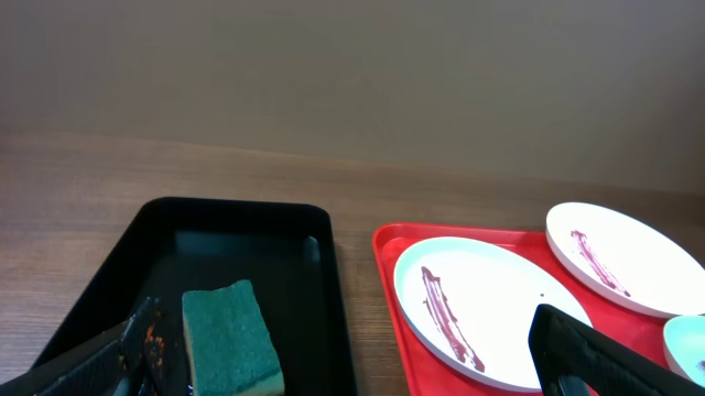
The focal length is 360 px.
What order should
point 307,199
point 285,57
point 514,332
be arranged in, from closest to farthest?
point 514,332 < point 307,199 < point 285,57

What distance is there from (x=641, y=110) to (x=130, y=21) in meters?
0.845

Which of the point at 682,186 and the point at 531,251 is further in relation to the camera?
the point at 682,186

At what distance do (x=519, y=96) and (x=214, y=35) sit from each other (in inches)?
19.36

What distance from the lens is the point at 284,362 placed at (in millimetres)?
265

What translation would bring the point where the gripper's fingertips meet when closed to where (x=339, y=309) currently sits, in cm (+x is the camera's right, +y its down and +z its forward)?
(-1.0, 5.2, 18.4)

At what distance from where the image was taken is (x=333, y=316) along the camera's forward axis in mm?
297

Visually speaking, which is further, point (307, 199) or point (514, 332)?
point (307, 199)

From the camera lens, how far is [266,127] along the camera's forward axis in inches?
22.81

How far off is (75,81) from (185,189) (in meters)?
0.255

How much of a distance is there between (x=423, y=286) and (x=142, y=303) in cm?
25.3

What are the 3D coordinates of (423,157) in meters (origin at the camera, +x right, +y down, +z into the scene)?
(0.126, -0.075, 0.640)

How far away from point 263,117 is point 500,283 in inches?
16.48

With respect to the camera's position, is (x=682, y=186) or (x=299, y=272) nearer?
(x=299, y=272)

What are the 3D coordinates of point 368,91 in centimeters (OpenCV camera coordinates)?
(2.4, -17.2, 57.0)

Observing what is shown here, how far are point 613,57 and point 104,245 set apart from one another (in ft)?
2.514

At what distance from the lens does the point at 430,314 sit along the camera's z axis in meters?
0.329

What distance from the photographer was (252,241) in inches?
15.01

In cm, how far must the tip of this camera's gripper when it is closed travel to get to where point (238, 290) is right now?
20.7

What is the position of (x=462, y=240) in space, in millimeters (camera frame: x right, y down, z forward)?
(127, 47, 416)

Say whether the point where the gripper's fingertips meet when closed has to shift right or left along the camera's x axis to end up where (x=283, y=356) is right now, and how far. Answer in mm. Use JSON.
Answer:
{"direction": "left", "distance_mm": 52}

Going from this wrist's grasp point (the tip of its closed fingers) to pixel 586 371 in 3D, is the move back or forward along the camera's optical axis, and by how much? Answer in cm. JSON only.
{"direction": "back", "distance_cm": 2.2}

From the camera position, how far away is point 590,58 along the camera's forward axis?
0.582 m

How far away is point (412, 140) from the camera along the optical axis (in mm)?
621

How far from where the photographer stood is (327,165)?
585mm

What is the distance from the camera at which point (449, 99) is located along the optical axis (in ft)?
1.941

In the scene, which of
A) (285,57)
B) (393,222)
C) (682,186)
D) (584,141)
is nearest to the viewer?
(393,222)
